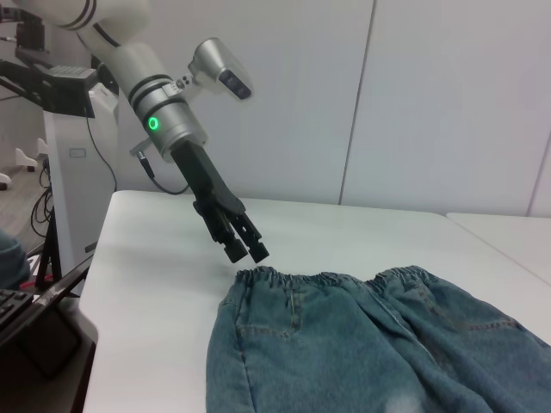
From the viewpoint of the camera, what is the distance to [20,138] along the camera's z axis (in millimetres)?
3112

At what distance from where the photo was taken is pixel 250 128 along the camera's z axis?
866 millimetres

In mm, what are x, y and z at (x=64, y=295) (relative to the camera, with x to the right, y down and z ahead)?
(-312, 126, 755)

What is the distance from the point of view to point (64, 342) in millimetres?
750

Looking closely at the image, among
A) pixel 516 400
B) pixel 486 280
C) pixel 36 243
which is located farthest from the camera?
pixel 36 243

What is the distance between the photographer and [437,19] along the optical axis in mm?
834

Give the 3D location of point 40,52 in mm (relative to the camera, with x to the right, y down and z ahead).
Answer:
(-829, -538, 1816)

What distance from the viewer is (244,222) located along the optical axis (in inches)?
21.68

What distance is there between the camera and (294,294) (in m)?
0.54

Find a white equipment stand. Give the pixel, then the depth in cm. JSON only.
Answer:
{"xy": [73, 163], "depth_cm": 156.9}

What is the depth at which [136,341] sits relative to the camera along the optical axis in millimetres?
457

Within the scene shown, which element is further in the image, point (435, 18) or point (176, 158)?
point (435, 18)

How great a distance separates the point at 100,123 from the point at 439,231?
1098 mm

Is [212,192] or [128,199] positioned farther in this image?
[128,199]

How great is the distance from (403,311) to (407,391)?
12.9 centimetres

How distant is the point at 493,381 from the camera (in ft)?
1.41

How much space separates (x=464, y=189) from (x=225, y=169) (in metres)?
0.44

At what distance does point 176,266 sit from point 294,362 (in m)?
0.22
